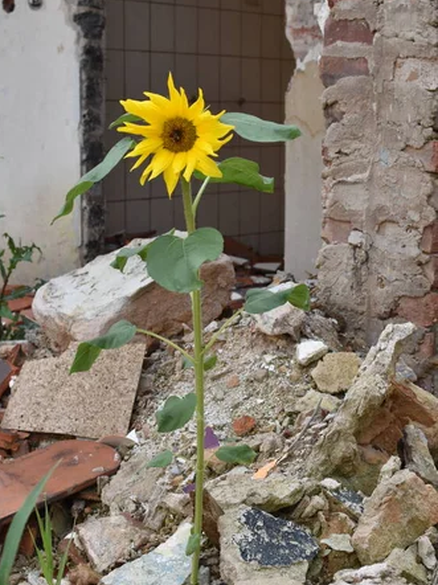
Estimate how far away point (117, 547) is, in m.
3.105
